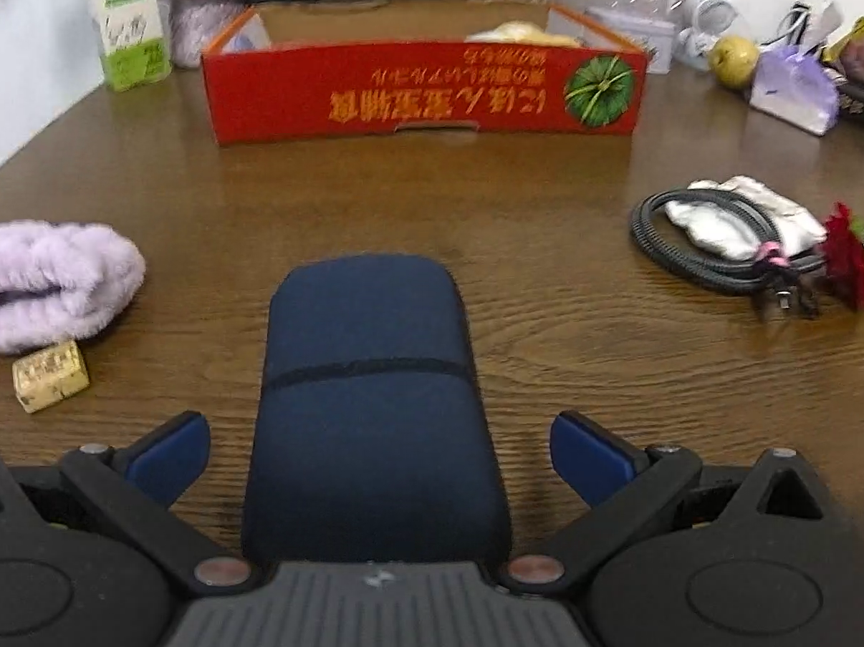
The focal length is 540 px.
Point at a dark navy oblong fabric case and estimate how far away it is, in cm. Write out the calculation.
Location: (370, 401)
Edges: (258, 409), (483, 408)
Apparent span = sqrt((483 - 258)**2 + (409 - 408)**2) = 225 px
Actual span ~ 6.6 cm
Distance from the camera = focal length * actual span / apparent span = 540 * 6.6 / 225 = 15.8 cm
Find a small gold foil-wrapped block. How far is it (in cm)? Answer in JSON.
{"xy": [49, 375], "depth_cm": 17.9}
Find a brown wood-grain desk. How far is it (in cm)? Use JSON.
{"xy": [563, 350], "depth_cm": 20.3}
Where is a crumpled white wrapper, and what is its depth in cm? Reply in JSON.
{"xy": [716, 229], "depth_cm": 25.0}
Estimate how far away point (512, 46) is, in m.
0.332
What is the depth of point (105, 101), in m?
0.508
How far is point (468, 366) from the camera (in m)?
0.162
